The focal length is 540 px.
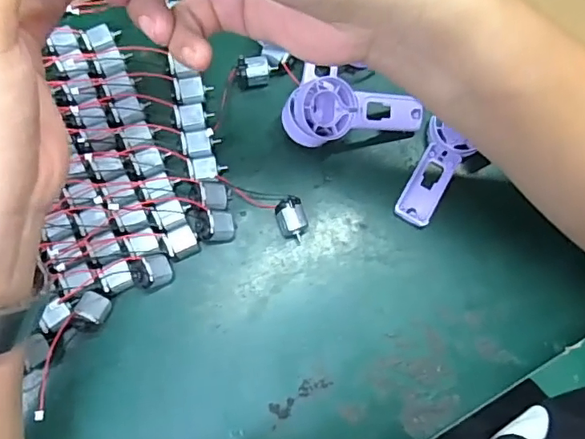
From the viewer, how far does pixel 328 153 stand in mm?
389

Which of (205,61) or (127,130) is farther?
(127,130)

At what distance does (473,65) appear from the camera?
23.3cm

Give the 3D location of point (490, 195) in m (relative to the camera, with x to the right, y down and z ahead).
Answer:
(0.136, -0.016, 0.369)

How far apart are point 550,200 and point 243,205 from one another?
0.193 m

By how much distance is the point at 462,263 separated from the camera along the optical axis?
36.7 cm

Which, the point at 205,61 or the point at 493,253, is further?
the point at 493,253

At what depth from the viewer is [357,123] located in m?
0.356

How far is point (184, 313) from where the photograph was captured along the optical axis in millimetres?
357

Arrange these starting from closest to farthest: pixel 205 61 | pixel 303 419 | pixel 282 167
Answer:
pixel 205 61, pixel 303 419, pixel 282 167

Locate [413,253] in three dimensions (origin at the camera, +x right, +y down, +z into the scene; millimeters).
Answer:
(83, 23, 368)

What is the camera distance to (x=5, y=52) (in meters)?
0.173

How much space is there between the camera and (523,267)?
1.203 feet

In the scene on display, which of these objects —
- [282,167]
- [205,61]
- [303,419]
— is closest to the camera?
[205,61]

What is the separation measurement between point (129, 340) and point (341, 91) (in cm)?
21.3

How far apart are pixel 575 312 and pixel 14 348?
333mm

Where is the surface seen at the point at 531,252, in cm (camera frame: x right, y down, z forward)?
(16.3, 2.3, 36.6)

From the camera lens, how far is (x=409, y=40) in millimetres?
224

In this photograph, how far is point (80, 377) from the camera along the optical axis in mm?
344

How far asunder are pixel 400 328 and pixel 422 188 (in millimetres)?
98

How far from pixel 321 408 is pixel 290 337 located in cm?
4.9

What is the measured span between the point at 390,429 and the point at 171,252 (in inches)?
7.18
